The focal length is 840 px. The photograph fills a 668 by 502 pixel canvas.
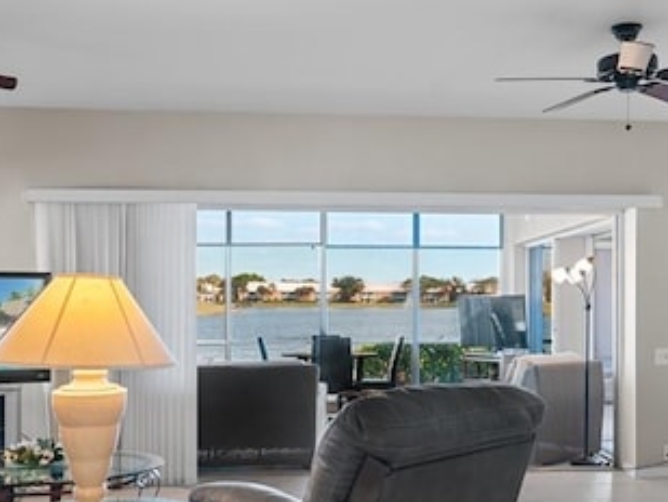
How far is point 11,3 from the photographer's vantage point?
422 cm

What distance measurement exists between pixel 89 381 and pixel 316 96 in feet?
11.4

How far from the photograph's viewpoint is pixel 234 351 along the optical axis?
1058cm

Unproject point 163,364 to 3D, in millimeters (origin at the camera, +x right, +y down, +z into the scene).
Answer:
(-567, 382, 2870)

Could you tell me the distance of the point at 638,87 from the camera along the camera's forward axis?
4.29 metres

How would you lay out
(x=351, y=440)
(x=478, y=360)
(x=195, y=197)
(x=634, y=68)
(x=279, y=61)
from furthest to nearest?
(x=478, y=360) → (x=195, y=197) → (x=279, y=61) → (x=634, y=68) → (x=351, y=440)

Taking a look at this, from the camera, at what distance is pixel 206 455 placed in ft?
22.9

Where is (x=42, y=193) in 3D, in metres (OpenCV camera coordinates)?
(-2.09, -0.41, 6.31)

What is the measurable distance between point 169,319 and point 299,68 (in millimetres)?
2240

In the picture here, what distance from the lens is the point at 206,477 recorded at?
6694 millimetres

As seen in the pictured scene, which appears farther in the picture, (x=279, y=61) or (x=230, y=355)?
(x=230, y=355)

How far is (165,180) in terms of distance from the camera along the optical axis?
6.45 meters

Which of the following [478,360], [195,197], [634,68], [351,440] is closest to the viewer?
[351,440]

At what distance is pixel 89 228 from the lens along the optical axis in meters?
6.36

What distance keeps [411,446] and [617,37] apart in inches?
107

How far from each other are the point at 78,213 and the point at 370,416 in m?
4.24

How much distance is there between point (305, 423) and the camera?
272 inches

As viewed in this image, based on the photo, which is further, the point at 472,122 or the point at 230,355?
the point at 230,355

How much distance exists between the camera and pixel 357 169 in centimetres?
652

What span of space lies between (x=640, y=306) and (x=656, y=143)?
4.28ft

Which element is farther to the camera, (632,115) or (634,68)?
(632,115)

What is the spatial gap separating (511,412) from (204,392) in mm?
4193

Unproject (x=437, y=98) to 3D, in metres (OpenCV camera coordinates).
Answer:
(0.74, -1.07, 5.96)
